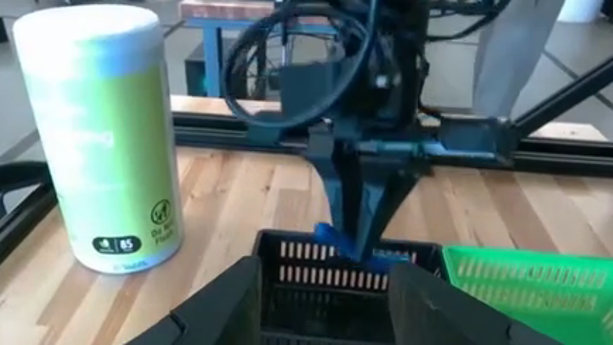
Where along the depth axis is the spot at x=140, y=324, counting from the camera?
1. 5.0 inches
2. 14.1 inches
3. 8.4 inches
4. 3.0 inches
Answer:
2.
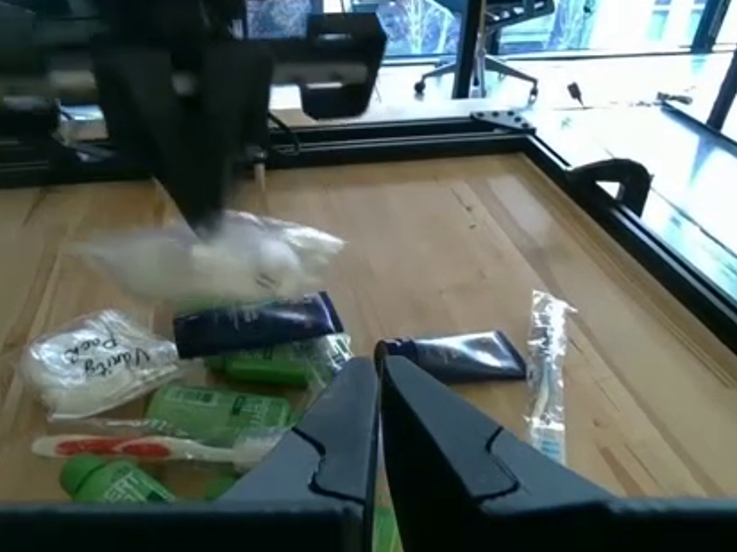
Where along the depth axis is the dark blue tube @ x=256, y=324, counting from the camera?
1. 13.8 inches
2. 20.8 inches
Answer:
1.
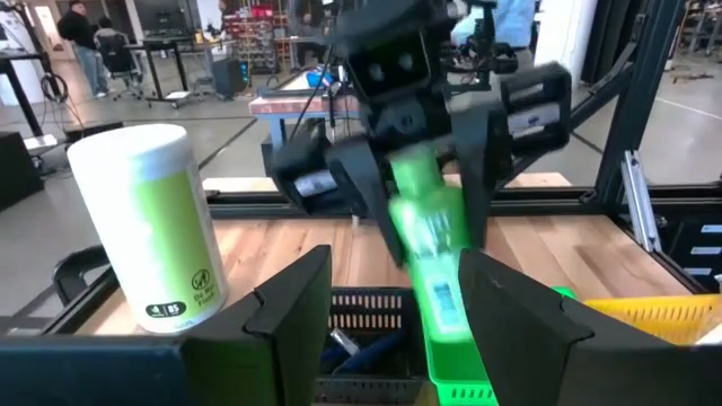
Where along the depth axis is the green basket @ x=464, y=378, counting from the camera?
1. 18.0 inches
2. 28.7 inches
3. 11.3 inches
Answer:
3.
